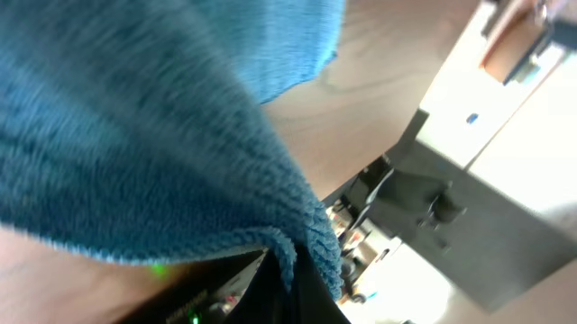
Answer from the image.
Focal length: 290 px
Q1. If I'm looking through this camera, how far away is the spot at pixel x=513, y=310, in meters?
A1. 2.74 m

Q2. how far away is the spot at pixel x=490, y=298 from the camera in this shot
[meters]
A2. 2.82 m

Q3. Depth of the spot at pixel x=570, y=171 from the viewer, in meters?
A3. 2.41 m

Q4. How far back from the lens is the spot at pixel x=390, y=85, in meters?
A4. 0.39 m

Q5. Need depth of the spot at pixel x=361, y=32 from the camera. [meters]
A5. 0.25 m

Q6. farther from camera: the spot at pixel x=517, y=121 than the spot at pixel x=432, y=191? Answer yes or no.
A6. yes

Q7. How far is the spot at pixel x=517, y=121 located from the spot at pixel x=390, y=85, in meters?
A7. 2.88 m

